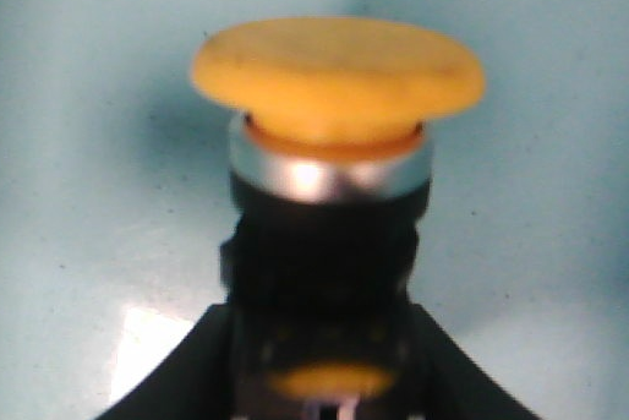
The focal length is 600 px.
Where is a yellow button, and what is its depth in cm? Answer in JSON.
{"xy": [318, 81], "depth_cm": 7.5}
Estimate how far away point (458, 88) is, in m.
0.083
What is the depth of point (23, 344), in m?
0.151
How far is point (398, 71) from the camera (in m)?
0.078
